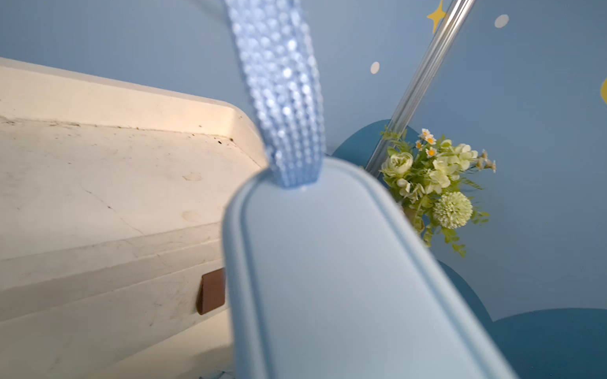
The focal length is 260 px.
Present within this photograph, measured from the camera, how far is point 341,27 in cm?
52.7

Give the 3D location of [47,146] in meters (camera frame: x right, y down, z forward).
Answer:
(-0.193, -0.030, 0.208)

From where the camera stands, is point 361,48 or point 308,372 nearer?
point 308,372

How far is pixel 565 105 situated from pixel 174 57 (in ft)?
2.265

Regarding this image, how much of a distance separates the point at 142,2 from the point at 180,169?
0.874 feet

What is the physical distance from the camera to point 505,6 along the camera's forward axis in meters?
0.569

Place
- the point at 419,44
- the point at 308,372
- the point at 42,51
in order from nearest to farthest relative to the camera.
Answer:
the point at 308,372 < the point at 42,51 < the point at 419,44

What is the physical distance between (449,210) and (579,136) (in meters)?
0.280

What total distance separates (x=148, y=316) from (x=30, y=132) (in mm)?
163

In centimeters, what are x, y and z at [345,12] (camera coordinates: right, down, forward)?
(7.9, -30.6, 51.5)

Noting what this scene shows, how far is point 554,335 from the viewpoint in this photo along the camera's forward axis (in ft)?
1.568

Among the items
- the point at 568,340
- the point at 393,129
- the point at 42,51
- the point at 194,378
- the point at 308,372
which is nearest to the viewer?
the point at 308,372

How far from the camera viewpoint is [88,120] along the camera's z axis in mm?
254

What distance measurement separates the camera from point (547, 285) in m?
0.491

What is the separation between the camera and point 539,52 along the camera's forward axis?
525 mm

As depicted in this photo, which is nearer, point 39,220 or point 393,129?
point 39,220

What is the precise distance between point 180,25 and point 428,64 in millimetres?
558

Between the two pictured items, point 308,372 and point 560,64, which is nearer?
point 308,372

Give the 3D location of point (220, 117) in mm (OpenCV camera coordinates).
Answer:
(-103, -83, 340)

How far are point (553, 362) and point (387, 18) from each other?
0.719 m

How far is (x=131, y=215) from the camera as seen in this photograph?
0.186 m

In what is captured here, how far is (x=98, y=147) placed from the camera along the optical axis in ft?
0.758

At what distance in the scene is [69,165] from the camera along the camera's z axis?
0.201 meters
